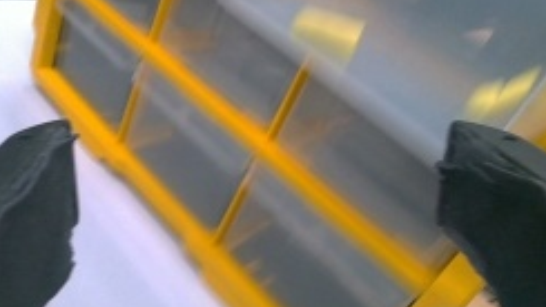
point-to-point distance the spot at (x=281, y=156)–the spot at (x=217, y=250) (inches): 4
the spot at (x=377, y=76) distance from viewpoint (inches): 9
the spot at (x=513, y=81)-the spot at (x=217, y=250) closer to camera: spot at (x=513, y=81)
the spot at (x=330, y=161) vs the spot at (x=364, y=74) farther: spot at (x=330, y=161)
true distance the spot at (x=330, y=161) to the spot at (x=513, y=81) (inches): 4
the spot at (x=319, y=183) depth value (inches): 11
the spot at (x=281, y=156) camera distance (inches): 12
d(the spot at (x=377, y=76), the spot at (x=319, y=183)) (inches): 3
